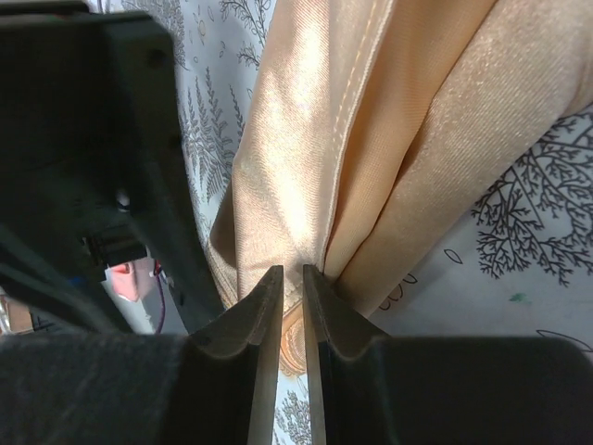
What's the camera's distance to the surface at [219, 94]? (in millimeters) 193 millimeters
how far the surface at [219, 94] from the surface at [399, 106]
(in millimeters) 127 millimeters
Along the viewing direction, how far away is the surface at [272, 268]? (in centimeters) 14.2 centimeters
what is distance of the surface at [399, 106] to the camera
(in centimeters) 9.3 centimeters
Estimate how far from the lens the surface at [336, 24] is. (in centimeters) 10.1 centimeters
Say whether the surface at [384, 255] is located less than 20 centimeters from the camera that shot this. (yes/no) Yes
